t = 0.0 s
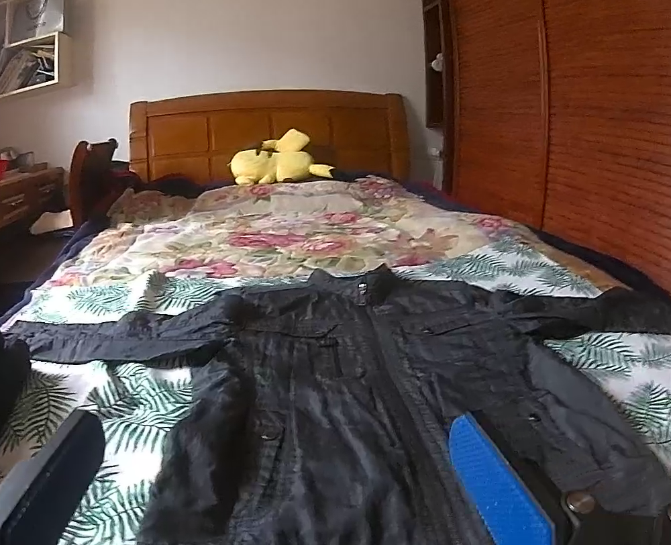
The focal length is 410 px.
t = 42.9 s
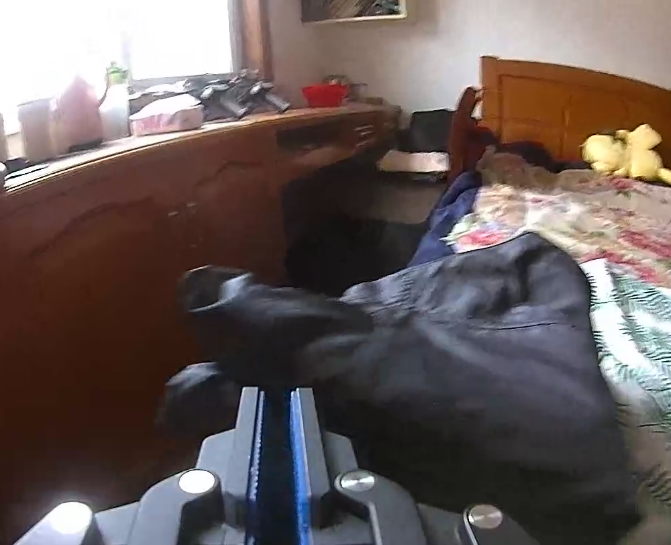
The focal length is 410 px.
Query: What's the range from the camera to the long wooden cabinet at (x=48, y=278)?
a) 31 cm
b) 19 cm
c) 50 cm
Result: c
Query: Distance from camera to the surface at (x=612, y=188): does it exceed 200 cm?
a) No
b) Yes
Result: a
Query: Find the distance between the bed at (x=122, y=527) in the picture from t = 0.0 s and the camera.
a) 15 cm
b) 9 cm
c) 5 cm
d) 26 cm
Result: d
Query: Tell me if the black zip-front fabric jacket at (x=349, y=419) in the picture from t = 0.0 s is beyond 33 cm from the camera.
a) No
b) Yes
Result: b
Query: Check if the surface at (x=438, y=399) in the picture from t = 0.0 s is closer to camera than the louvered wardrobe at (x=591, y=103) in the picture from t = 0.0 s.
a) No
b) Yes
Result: b
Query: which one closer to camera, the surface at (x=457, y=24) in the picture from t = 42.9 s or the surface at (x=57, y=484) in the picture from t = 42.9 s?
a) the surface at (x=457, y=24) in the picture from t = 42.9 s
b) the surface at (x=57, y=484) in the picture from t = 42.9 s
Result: b
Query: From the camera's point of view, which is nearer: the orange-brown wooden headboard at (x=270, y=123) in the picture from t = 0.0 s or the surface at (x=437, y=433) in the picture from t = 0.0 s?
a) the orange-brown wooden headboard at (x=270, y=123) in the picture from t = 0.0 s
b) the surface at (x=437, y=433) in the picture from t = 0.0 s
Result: b
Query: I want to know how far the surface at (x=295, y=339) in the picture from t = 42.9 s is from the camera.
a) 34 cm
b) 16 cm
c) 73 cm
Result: b
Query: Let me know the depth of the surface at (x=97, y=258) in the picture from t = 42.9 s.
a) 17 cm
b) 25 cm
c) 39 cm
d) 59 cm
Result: d
